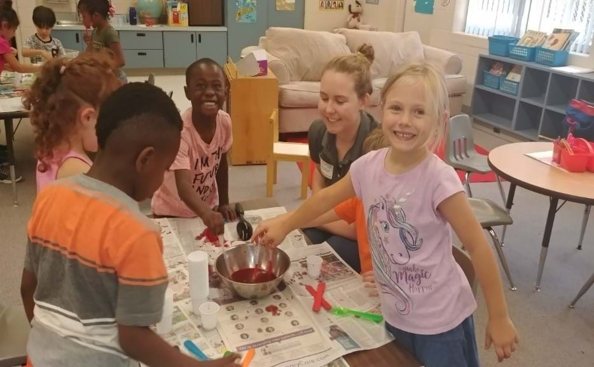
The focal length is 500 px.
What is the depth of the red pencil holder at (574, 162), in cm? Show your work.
Edges: (559, 158), (589, 162)
Actual size ≈ 14.6 cm
Size in pixels = √((589 − 559)² + (162 − 158)²) = 30 px
Depth = focal length × actual size ÷ size in pixels = 500 × 14.6 ÷ 30 = 243.3 cm
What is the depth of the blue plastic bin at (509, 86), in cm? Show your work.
Edges: (500, 83), (518, 89)
Actual size ≈ 19.9 cm
Size in pixels = √((518 − 500)² + (89 − 83)²) = 19 px
Depth = focal length × actual size ÷ size in pixels = 500 × 19.9 ÷ 19 = 523.7 cm
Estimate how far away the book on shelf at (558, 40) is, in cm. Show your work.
Edges: (542, 46), (578, 33)
Actual size ≈ 35.7 cm
Size in pixels = √((578 − 542)² + (46 − 33)²) = 38 px
Depth = focal length × actual size ÷ size in pixels = 500 × 35.7 ÷ 38 = 469.7 cm
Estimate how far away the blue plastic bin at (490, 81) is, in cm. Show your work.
Edges: (482, 78), (500, 82)
Actual size ≈ 19.4 cm
Size in pixels = √((500 − 482)² + (82 − 78)²) = 18 px
Depth = focal length × actual size ÷ size in pixels = 500 × 19.4 ÷ 18 = 538.9 cm
